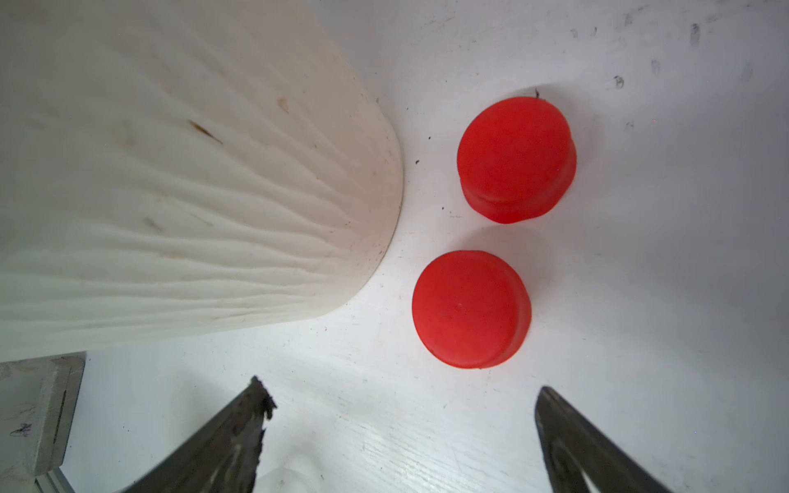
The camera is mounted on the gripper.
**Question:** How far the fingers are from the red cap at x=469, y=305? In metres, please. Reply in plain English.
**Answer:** Distance from the fingertips to the red cap at x=469, y=305: 0.08 m.

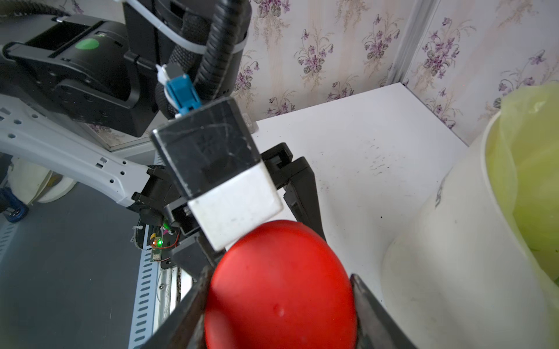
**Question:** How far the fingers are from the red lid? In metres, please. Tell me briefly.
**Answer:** Distance from the fingertips to the red lid: 0.02 m.

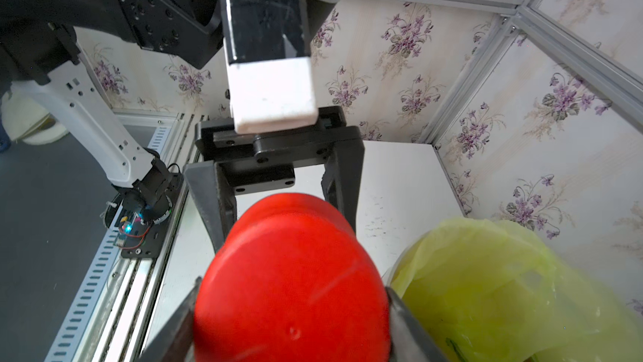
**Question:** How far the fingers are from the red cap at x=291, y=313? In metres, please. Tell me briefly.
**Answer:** Distance from the fingertips to the red cap: 0.03 m.

